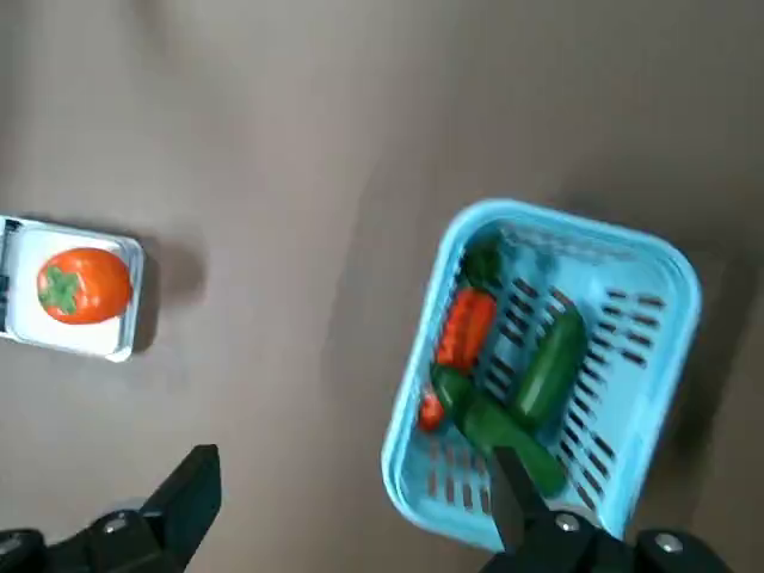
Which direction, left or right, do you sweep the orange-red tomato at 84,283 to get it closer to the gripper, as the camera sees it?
right

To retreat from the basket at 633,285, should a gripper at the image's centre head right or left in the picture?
left

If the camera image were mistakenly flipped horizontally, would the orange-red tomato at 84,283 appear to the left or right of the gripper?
right

